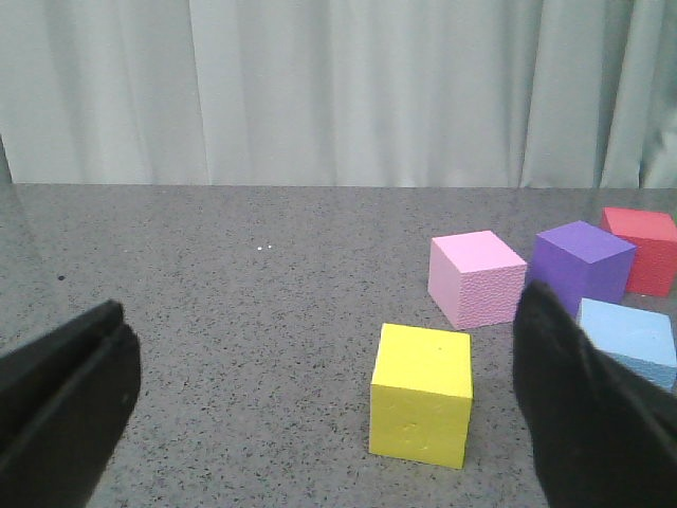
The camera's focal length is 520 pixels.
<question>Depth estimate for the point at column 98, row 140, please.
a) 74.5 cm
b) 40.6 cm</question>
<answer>a</answer>
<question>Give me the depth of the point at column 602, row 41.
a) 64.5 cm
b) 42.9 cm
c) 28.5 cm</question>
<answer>a</answer>
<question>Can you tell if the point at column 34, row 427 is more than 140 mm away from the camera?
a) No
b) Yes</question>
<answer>a</answer>
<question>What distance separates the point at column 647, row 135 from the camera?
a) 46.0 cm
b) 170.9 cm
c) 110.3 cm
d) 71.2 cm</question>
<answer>d</answer>
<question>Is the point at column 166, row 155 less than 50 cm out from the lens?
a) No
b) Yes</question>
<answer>a</answer>
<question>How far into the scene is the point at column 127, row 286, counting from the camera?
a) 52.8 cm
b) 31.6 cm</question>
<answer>a</answer>
